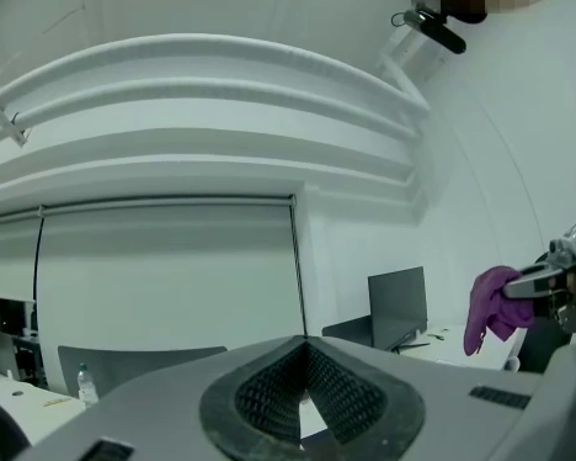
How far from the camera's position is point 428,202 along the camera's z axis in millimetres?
1250

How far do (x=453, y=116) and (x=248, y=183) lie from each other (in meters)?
1.666

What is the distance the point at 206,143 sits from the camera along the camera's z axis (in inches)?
38.07

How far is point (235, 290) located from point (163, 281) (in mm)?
398

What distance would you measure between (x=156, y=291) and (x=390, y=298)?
1.185 m

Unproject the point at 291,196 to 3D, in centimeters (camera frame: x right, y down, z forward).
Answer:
(1.9, -22.5, 122.4)

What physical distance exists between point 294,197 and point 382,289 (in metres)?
0.769

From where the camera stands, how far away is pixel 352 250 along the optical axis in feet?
3.445

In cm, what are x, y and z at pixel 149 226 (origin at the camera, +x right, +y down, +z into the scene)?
(-79.2, -3.6, 94.8)

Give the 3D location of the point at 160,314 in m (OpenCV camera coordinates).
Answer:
(-0.680, 0.427, 0.827)

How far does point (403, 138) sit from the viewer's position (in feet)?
3.308

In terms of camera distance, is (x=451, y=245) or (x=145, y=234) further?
(x=451, y=245)

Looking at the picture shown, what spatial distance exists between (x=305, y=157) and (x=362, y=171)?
0.447 metres

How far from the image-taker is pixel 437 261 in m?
1.157

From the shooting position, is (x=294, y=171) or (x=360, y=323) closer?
(x=360, y=323)

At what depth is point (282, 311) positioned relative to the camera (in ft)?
3.319

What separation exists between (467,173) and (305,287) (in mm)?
1422

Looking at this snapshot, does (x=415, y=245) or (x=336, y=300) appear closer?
(x=336, y=300)

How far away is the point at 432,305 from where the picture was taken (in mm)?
1139

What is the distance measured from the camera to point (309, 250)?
1002 millimetres

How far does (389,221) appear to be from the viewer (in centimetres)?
121.9
